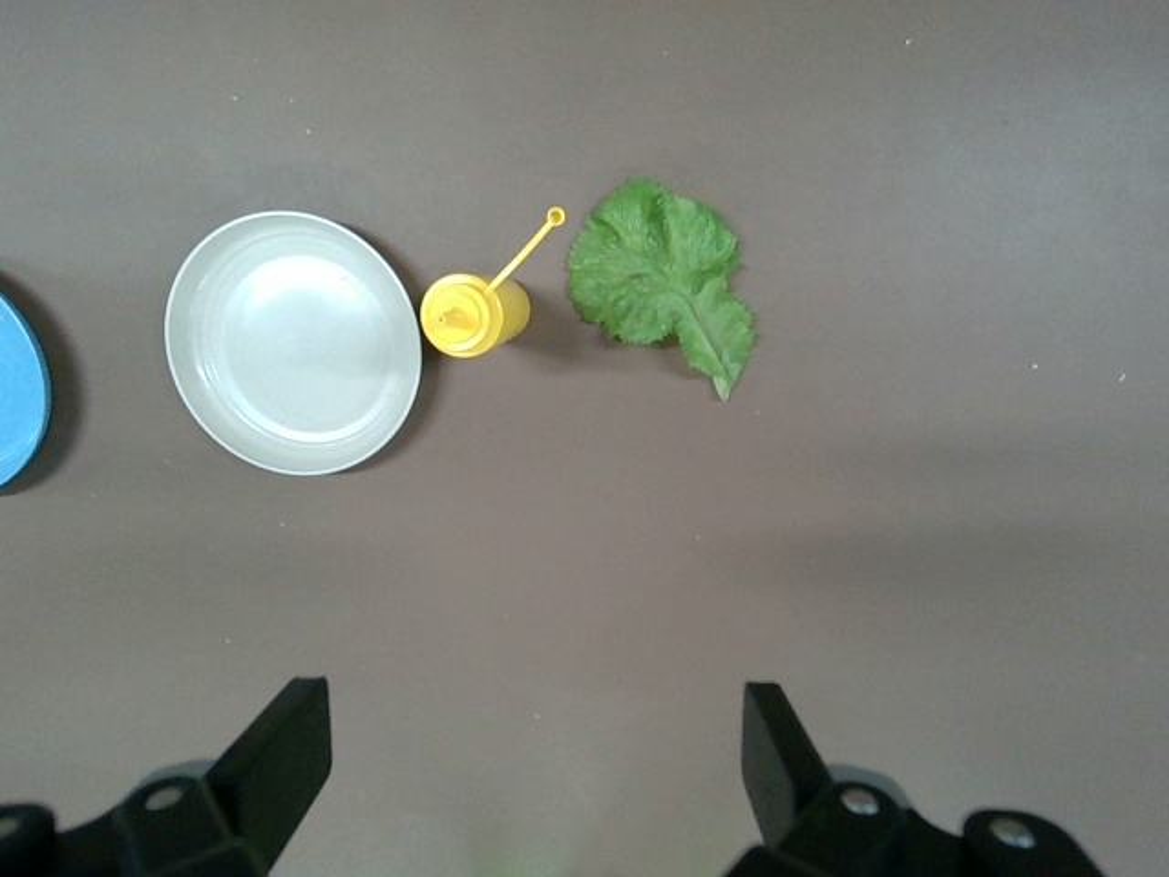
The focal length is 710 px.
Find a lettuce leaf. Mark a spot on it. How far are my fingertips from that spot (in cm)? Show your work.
Where the fingertips would meet: pixel (542, 698), depth ≈ 16.4 cm
Lettuce leaf: pixel (654, 254), depth ≈ 51.2 cm
Ahead = object depth - fingertip depth = 51.2 - 16.4 = 34.8 cm
Right of the fingertips ≈ 5.9 cm
Down from the fingertips ≈ -19.5 cm
Total distance = √(ahead² + right² + down²) = √(34.8² + 5.9² + (-19.5)²) = 40.3 cm
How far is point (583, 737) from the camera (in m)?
0.613
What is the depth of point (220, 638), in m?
0.617
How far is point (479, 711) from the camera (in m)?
0.615
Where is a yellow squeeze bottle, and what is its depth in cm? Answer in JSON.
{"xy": [472, 315], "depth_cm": 39.0}
